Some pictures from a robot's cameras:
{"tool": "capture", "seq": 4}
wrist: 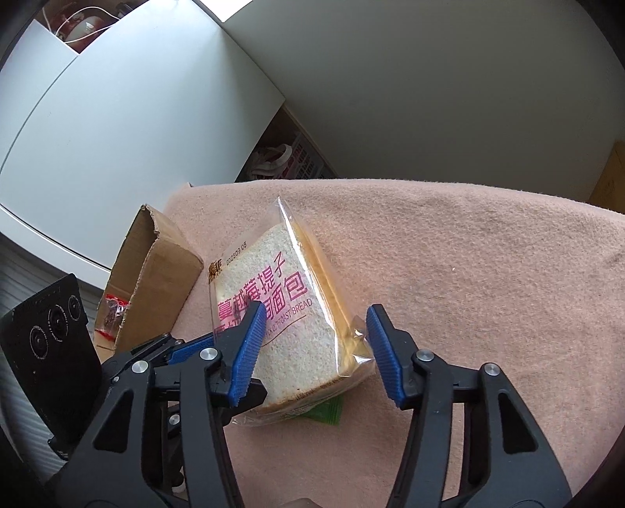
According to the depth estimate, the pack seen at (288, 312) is 115mm from the camera.
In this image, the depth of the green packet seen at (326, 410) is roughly 119mm.
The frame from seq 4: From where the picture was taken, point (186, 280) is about 229mm away.
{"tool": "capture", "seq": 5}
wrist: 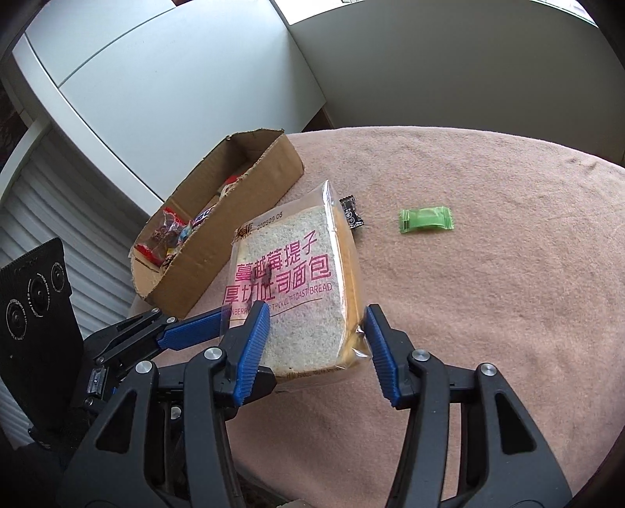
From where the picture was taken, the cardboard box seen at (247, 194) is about 251mm away.
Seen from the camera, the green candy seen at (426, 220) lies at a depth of 187mm.
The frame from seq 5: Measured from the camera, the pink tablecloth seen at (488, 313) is 130mm away.
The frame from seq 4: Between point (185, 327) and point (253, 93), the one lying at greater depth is point (253, 93).
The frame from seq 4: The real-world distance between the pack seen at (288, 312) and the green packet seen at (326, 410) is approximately 68mm.
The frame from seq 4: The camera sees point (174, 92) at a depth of 375mm.
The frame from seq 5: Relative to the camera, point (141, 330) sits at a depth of 130mm.
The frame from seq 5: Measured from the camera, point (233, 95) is 463mm away.
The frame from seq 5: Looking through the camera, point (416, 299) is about 162mm away.
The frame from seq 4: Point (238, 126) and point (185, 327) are 500mm apart.
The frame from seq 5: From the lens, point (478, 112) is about 495mm away.
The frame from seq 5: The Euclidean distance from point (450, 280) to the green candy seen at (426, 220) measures 57mm.
